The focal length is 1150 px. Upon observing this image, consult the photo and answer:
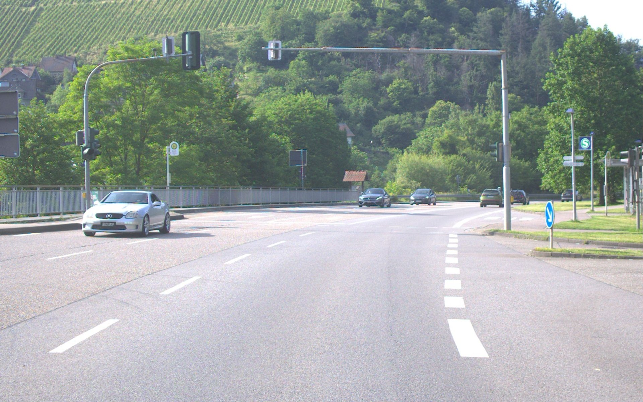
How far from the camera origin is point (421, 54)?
1498 inches

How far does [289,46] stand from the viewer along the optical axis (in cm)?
3838

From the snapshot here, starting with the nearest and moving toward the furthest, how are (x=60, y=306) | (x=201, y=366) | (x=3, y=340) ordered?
1. (x=201, y=366)
2. (x=3, y=340)
3. (x=60, y=306)

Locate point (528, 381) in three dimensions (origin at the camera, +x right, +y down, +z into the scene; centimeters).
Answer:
(169, 148, 925)

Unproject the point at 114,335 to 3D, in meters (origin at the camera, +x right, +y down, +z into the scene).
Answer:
(-2.06, 1.38, 11.51)

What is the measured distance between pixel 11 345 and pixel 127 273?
8.35 metres

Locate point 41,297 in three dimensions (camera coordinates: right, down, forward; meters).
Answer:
(-3.61, 1.30, 14.91)

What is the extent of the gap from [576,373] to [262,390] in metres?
2.89

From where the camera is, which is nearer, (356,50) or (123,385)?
(123,385)

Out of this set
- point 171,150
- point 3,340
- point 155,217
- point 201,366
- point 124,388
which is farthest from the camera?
point 171,150

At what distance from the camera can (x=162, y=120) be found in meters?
65.5

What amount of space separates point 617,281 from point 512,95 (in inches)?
722

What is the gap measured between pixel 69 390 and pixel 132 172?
5813 cm

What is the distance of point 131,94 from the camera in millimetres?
66339

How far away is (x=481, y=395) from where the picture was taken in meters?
8.56

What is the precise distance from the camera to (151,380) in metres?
8.90

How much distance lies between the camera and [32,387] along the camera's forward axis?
334 inches

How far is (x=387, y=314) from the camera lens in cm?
1408

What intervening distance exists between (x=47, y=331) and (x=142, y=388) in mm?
3414

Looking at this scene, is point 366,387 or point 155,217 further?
point 155,217

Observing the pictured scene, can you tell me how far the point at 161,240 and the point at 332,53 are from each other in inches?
432

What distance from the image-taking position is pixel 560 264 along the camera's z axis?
24296 millimetres

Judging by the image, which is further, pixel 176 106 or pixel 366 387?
pixel 176 106
